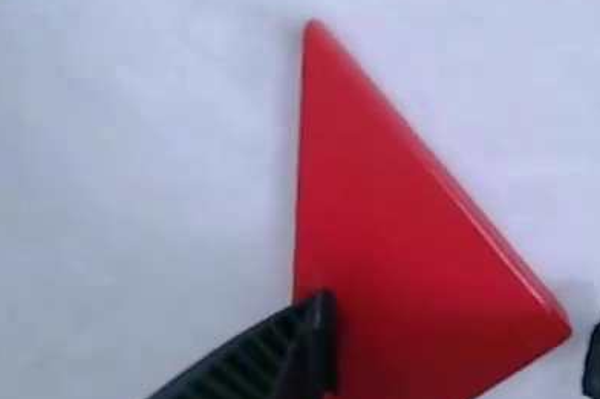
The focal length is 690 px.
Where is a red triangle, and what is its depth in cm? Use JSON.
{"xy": [444, 311], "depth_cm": 12.2}
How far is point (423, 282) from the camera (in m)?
0.121
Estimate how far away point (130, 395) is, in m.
0.146
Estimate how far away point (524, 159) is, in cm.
12.0
